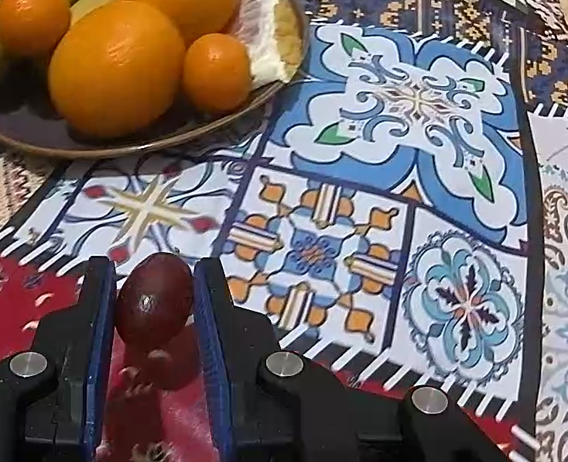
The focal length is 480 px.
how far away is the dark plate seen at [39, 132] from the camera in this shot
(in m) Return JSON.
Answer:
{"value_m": 0.198}
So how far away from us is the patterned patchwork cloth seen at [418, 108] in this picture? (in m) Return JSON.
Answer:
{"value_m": 0.224}
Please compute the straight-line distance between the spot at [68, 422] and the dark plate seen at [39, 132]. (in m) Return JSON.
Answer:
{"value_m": 0.172}
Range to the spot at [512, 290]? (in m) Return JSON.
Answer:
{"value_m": 0.187}
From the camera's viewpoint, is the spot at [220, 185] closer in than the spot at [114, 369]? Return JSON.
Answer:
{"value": false}
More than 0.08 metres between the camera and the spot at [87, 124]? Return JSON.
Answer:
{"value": true}
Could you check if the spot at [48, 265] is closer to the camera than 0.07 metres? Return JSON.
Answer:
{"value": false}
